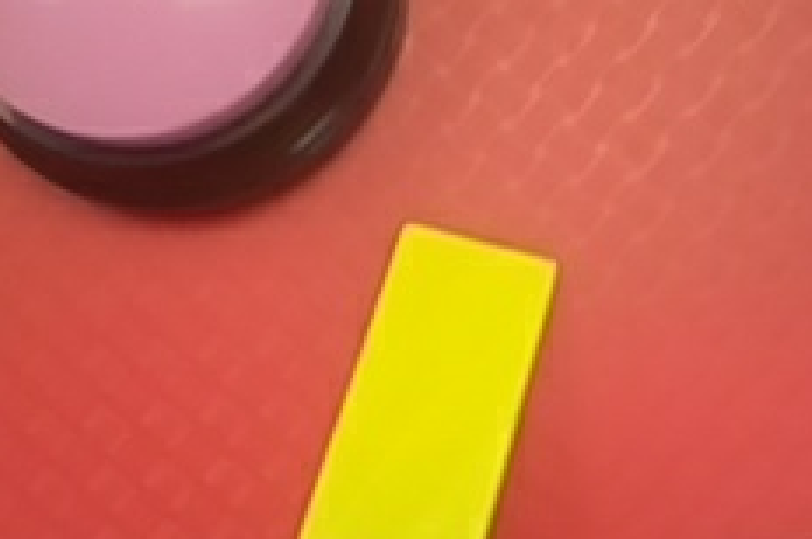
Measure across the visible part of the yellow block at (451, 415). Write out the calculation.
Physical size ~ 3.0 cm
Opposite edges: (352, 388), (514, 433)
Size in the image = sqrt((514 - 352)**2 + (433 - 388)**2) = 168 px
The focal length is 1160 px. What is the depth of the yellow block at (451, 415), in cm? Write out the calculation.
Distance from the camera = focal length * physical size / size in the image = 1160 * 3.0 / 168 = 20.7 cm
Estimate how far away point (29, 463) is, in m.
0.23
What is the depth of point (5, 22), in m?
0.20
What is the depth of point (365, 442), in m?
0.21
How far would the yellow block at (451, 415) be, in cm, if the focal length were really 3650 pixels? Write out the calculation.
Distance from the camera = focal length * physical size / size in the image = 3650 * 3.0 / 168 = 65.2 cm
